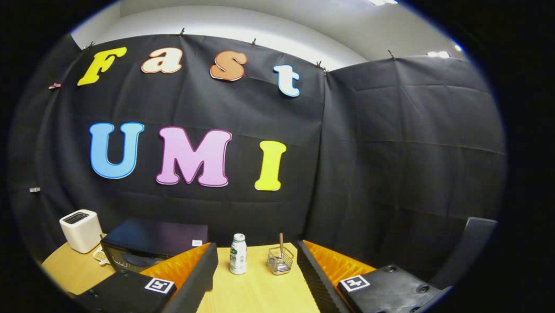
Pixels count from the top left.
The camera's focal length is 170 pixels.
Under 50 centimetres from the camera, pixel (340,214)? nope
Check which of the black toaster oven at (149,243) and pixel (271,147) is farther from the camera. That would be pixel (271,147).
Judging by depth only, is pixel (293,183) nearer to the viewer than pixel (213,141)? nope
Range to pixel (191,177) (centimeters)? Maybe 81.4 centimetres.
Estimate the camera's range to pixel (308,62). In centimeters, please. About 128.0 centimetres from the camera.
camera to pixel (348,245) distance pls
In centimeters, please. Roughly 93.8 centimetres.
